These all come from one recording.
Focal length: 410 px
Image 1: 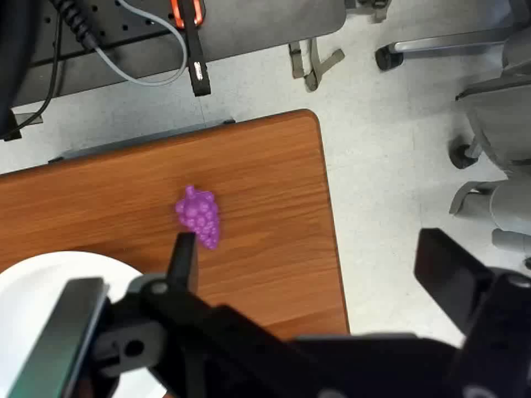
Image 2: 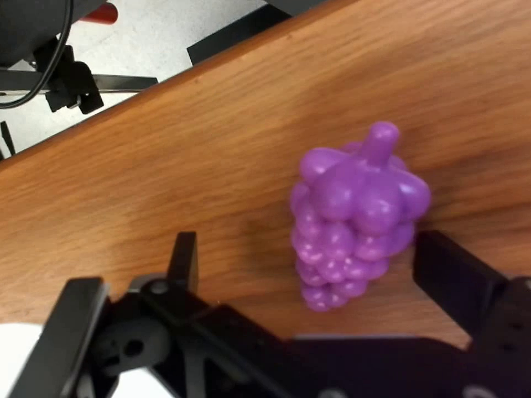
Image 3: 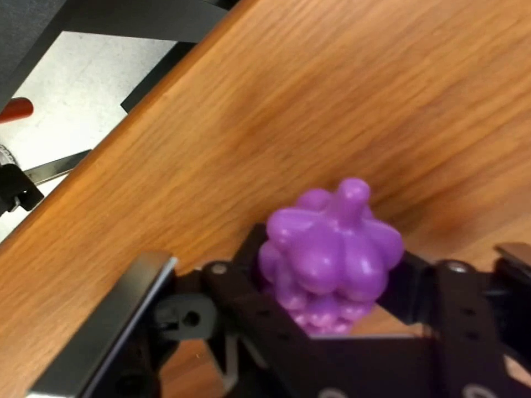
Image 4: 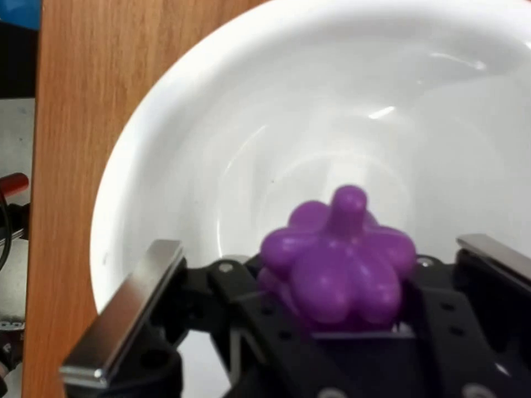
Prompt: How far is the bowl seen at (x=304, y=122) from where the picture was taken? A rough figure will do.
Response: It's roughly 204 mm from the lens.

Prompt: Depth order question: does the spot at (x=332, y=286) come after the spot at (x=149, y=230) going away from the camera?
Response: Nope.

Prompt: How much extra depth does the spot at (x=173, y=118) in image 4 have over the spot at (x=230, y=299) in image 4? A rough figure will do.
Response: by 39 mm

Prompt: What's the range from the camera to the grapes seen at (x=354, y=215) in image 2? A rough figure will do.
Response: It's roughly 131 mm from the lens.

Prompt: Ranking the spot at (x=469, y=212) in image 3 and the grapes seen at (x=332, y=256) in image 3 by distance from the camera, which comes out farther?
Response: The spot at (x=469, y=212) in image 3 is more distant.

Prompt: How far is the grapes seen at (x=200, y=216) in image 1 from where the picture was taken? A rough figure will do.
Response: 419 mm or so.

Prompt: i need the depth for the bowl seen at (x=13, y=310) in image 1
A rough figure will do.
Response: About 402 mm.

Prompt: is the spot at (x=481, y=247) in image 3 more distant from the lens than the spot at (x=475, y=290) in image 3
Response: Yep.

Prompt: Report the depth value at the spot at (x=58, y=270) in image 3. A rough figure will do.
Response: About 199 mm.

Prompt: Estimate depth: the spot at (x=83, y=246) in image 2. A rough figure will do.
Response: Maybe 221 mm.

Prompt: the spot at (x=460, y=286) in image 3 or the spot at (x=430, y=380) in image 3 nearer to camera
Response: The closer one is the spot at (x=430, y=380) in image 3.

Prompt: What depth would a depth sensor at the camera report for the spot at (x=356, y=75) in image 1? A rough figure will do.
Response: Maybe 1217 mm.

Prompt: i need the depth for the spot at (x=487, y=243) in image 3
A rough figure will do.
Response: It's about 157 mm away.

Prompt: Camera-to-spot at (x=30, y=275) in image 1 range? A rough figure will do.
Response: It's 385 mm away.

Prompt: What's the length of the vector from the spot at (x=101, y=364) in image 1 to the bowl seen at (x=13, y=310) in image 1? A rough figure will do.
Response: Around 375 mm, point to point.

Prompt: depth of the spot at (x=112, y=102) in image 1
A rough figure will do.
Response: 1131 mm from the camera.

